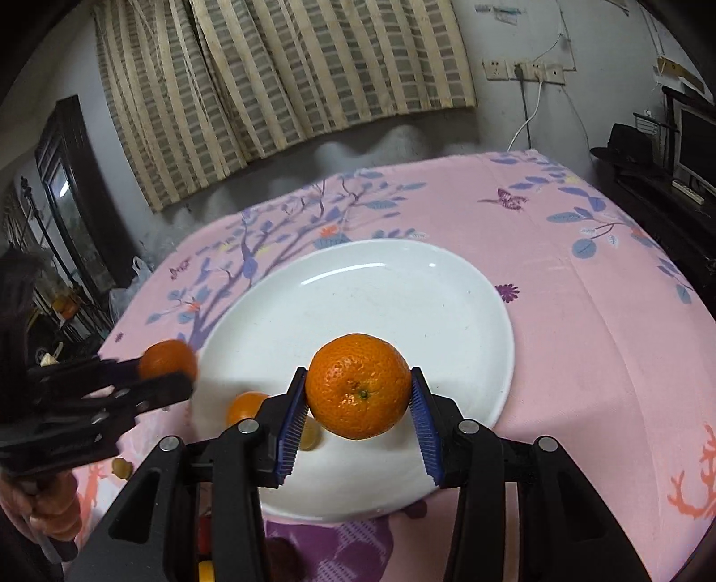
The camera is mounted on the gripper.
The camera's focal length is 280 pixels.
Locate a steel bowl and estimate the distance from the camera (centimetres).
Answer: Not in this picture
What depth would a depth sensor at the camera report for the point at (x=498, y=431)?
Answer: 13.9 cm
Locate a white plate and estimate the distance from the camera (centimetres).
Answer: (x=402, y=295), 24.4 cm
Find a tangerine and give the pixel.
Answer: (x=358, y=384)
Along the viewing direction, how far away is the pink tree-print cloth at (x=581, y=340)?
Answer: 15.5 cm
